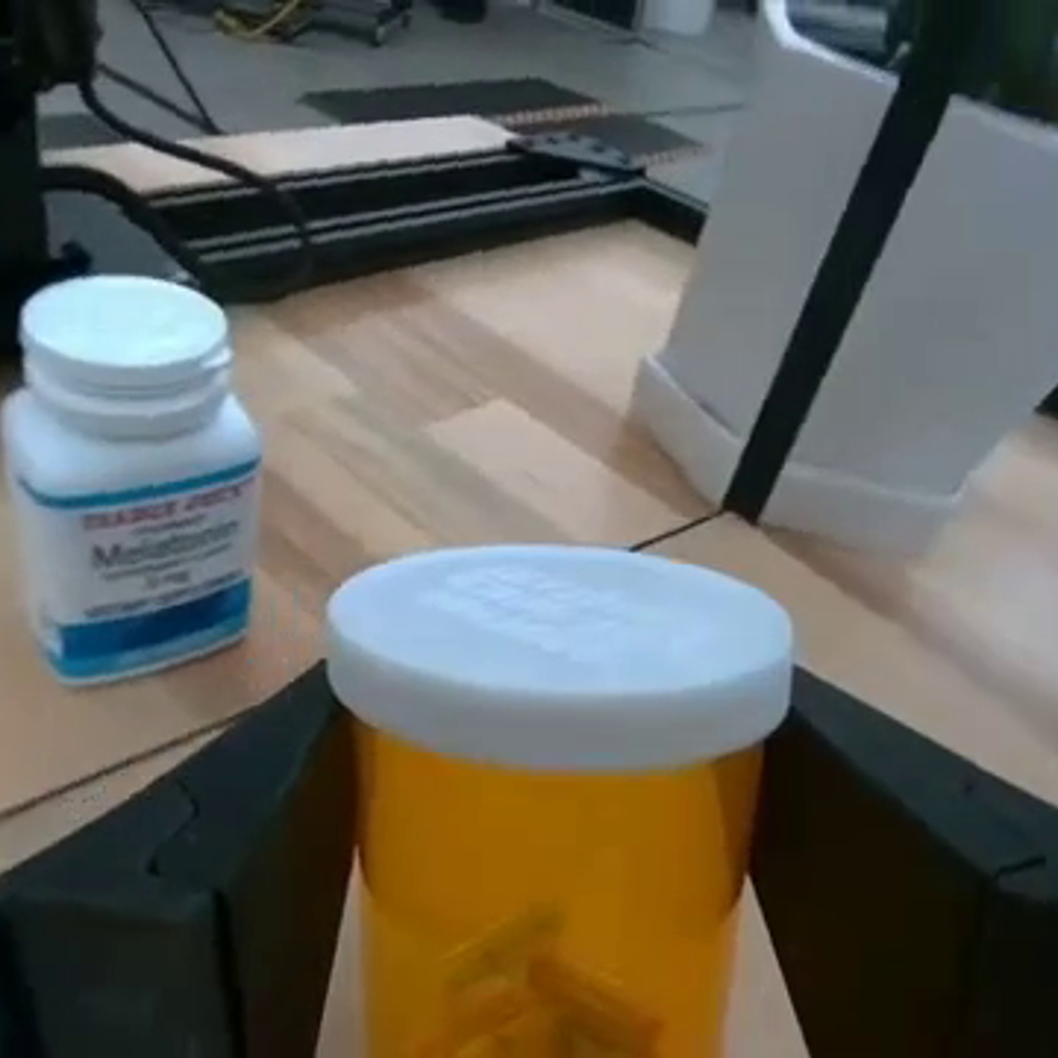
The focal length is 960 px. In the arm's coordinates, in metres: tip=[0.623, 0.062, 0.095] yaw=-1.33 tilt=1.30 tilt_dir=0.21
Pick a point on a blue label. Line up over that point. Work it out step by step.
Blue label: pixel (151, 633)
Where the gripper would land: (537, 696)
Offset right in the image ≈ -0.070 m
Offset up in the image ≈ 0.084 m
Image right, in the arm's axes = (cos(yaw), sin(yaw)) = (cos(-1.33), sin(-1.33)) = (0.238, -0.971)
Image up, in the arm's axes = (-sin(yaw), cos(yaw)) = (0.971, 0.238)
Move = offset right × image right + offset up × image up = -0.070 × (0.238, -0.971) + 0.084 × (0.971, 0.238) = (0.065, 0.088) m
Goal = tip + move = (0.623, 0.062) + (0.065, 0.088) = (0.688, 0.150) m
Distance to move = √(0.065² + 0.088²) = 0.109 m
Lined up to begin with (within 0.02 m)? 0.109 ≥ 0.02, so no
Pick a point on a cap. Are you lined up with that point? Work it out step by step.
Cap: pixel (559, 662)
Where the gripper would land: (537, 696)
Offset right in the image ≈ -0.003 m
Offset up in the image ≈ -0.017 m (as if seen from straight overhead; perspective puts the point's pixel above the landing spot)
Image right, in the arm's axes = (cos(yaw), sin(yaw)) = (cos(-1.33), sin(-1.33)) = (0.238, -0.971)
Image up, in the arm's axes = (-sin(yaw), cos(yaw)) = (0.971, 0.238)
Move = offset right × image right + offset up × image up = -0.003 × (0.238, -0.971) + (-0.017) × (0.971, 0.238) = (-0.017, -0.001) m
Goal = tip + move = (0.623, 0.062) + (-0.017, -0.001) = (0.606, 0.061) m
Distance to move = √((-0.017)² + (-0.001)²) = 0.017 m
Lined up (within 0.02 m)? 0.017 < 0.02, so yes
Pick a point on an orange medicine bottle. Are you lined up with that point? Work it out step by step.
Orange medicine bottle: pixel (551, 809)
Where the gripper would land: (537, 696)
Offset right in the image ≈ -0.004 m
Offset up in the image ≈ -0.027 m
Image right, in the arm's axes = (cos(yaw), sin(yaw)) = (cos(-1.33), sin(-1.33)) = (0.238, -0.971)
Image up, in the arm's axes = (-sin(yaw), cos(yaw)) = (0.971, 0.238)
Move = offset right × image right + offset up × image up = -0.004 × (0.238, -0.971) + (-0.027) × (0.971, 0.238) = (-0.027, -0.003) m
Goal = tip + move = (0.623, 0.062) + (-0.027, -0.003) = (0.596, 0.059) m
Distance to move = √((-0.027)² + (-0.003)²) = 0.027 m
Lined up (within 0.02 m)? 0.027 ≥ 0.02, so no
